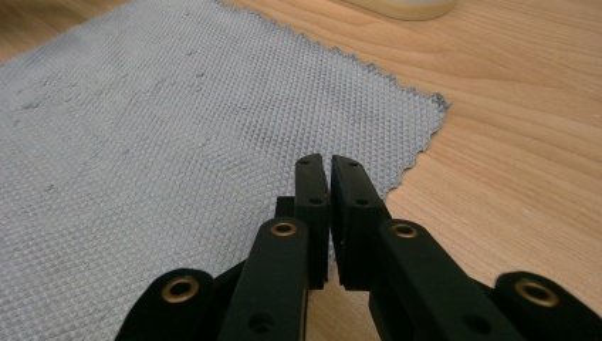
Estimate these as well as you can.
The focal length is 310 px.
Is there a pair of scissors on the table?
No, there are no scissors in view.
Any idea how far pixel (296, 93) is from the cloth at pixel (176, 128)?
6.7 cm.
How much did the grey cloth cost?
Can't tell from the photo.
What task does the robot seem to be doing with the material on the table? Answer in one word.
Folding
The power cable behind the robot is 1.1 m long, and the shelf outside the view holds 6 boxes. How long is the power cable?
1.1 m
